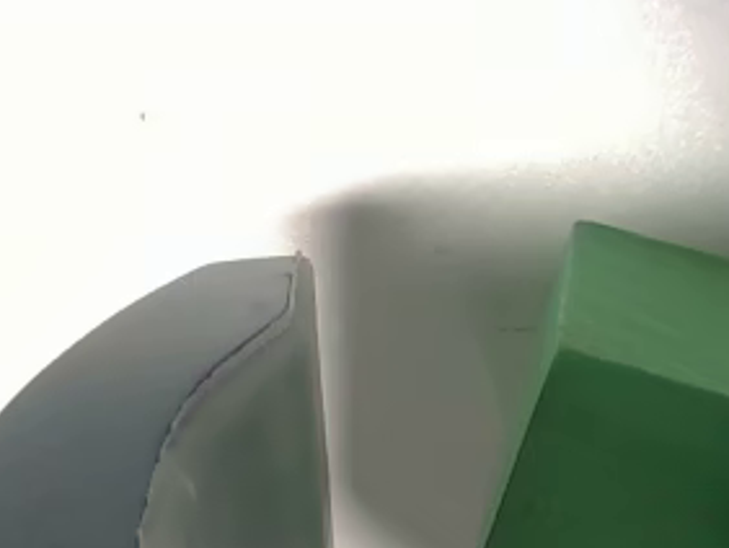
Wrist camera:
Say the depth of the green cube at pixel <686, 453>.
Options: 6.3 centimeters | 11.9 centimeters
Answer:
11.9 centimeters
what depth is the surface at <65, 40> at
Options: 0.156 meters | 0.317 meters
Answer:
0.156 meters
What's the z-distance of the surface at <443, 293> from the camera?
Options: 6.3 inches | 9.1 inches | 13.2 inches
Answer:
6.3 inches
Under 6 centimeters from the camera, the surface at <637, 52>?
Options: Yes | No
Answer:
No
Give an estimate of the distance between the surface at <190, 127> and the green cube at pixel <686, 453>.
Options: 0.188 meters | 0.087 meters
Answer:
0.087 meters
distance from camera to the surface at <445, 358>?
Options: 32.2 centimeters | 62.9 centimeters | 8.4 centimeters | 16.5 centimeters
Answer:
16.5 centimeters
